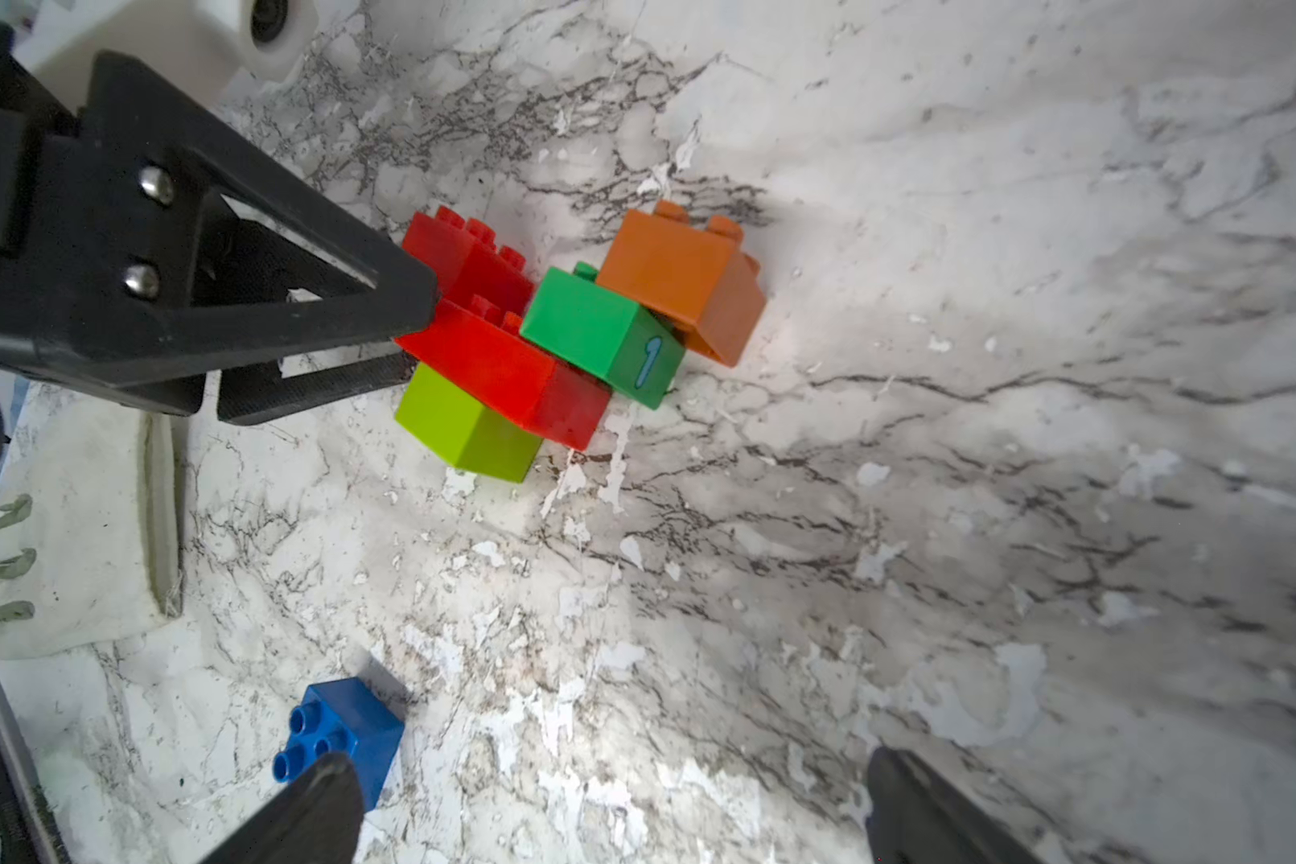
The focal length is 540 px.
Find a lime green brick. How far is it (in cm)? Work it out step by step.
Location: (481, 444)
Endpoints: (405, 394), (527, 471)
Size in pixels = sqrt((527 - 405)^2 + (471 - 394)^2) = 144 px
True size: about 4.3 cm
Distance from the camera = focal length * true size / size in pixels = 540 * 4.3 / 144 = 16.1 cm
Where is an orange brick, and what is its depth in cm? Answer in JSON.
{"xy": [685, 269], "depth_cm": 12.6}
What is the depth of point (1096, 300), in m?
0.113
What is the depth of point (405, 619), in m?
0.197
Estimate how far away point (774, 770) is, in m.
0.131
